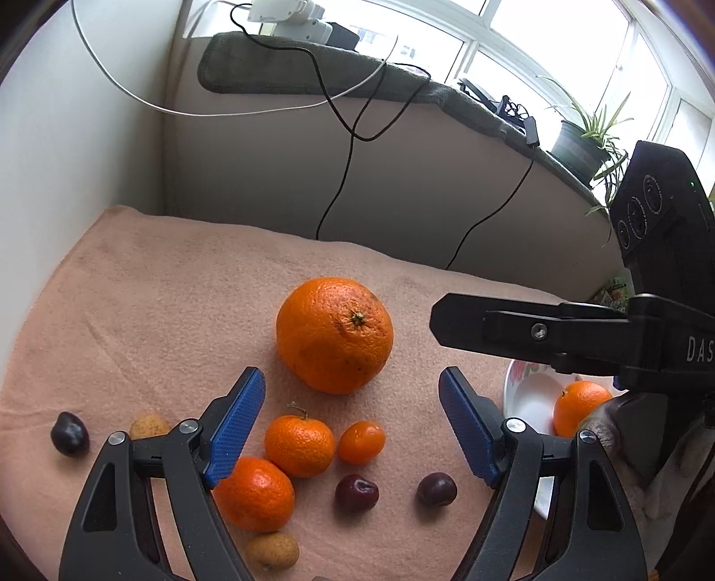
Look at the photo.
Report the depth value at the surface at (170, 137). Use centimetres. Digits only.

27.7

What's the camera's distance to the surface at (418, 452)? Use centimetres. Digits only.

15.9

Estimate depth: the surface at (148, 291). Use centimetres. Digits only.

16.9

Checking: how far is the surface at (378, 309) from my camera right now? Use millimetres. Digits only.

166

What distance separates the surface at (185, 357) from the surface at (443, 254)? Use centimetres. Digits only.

42.5

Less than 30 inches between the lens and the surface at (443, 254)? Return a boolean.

true

